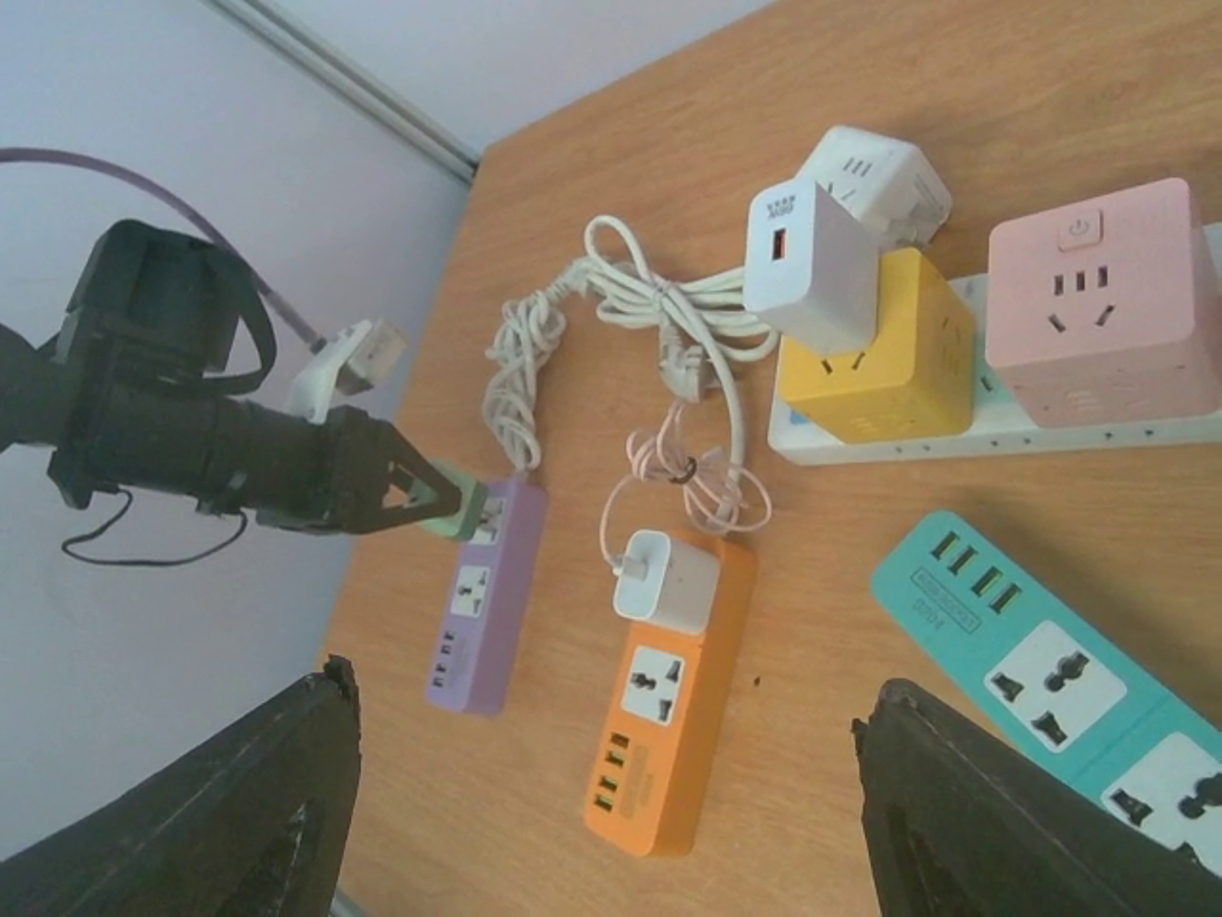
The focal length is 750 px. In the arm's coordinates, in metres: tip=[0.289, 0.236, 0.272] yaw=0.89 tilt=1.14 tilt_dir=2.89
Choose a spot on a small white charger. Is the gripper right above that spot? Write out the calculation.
Small white charger: at (669, 577)
Where the gripper would land: (1112, 819)
Error right in the picture ≈ -0.137 m
Error up in the picture ≈ 0.105 m
Picture right, in the arm's axes = (cos(yaw), sin(yaw)) = (cos(0.89), sin(0.89)) = (0.629, 0.777)
Picture up, in the arm's axes = (-sin(yaw), cos(yaw)) = (-0.777, 0.629)
Move = error right · picture right + error up · picture up = -0.137 · (0.629, 0.777) + 0.105 · (-0.777, 0.629) = (-0.168, -0.040) m
Goal = tip + move = (0.289, 0.236) + (-0.168, -0.040) = (0.121, 0.196) m
Length of the move = √((-0.168)² + (-0.040)²) = 0.173 m
Lined up (within 0.02 m)? 0.173 ≥ 0.02, so no
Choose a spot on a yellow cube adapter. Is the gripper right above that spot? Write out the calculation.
Yellow cube adapter: at (902, 390)
Where the gripper would land: (1112, 819)
Error right in the picture ≈ -0.010 m
Error up in the picture ≈ 0.143 m
Picture right, in the arm's axes = (cos(yaw), sin(yaw)) = (cos(0.89), sin(0.89)) = (0.629, 0.777)
Picture up, in the arm's axes = (-sin(yaw), cos(yaw)) = (-0.777, 0.629)
Move = error right · picture right + error up · picture up = -0.010 · (0.629, 0.777) + 0.143 · (-0.777, 0.629) = (-0.117, 0.082) m
Goal = tip + move = (0.289, 0.236) + (-0.117, 0.082) = (0.172, 0.318) m
Length of the move = √((-0.117)² + 0.082²) = 0.143 m
Lined up (within 0.02 m)? 0.143 ≥ 0.02, so no
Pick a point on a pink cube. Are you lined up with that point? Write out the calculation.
Pink cube: at (1104, 306)
Where the gripper would land: (1112, 819)
Error right in the picture ≈ 0.060 m
Error up in the picture ≈ 0.141 m
Picture right, in the arm's axes = (cos(yaw), sin(yaw)) = (cos(0.89), sin(0.89)) = (0.629, 0.777)
Picture up, in the arm's axes = (-sin(yaw), cos(yaw)) = (-0.777, 0.629)
Move = error right · picture right + error up · picture up = 0.060 · (0.629, 0.777) + 0.141 · (-0.777, 0.629) = (-0.072, 0.135) m
Goal = tip + move = (0.289, 0.236) + (-0.072, 0.135) = (0.217, 0.371) m
Length of the move = √((-0.072)² + 0.135²) = 0.153 m
Lined up (within 0.02 m)? 0.153 ≥ 0.02, so no
